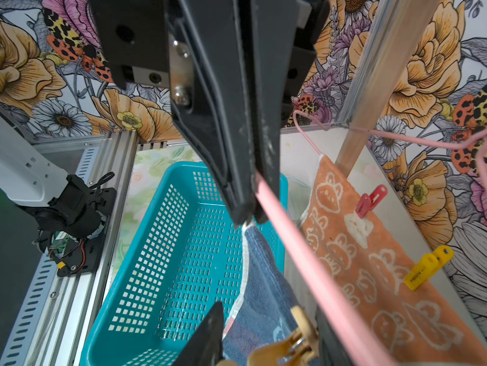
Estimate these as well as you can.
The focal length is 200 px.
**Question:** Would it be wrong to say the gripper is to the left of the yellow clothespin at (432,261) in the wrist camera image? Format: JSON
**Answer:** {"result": "no"}

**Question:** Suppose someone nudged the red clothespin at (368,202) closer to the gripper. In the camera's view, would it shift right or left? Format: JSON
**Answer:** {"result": "left"}

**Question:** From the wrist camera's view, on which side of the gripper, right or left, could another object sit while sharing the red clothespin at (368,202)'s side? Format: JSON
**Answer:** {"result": "right"}

